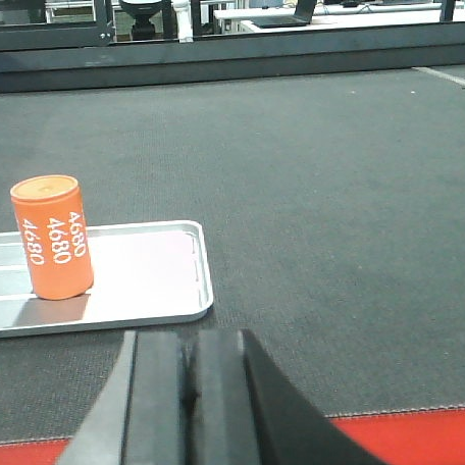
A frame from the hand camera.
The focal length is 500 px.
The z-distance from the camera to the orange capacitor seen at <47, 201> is 0.338 m.
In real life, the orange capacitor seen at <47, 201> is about 0.089 m long.
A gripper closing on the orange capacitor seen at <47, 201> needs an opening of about 0.043 m.
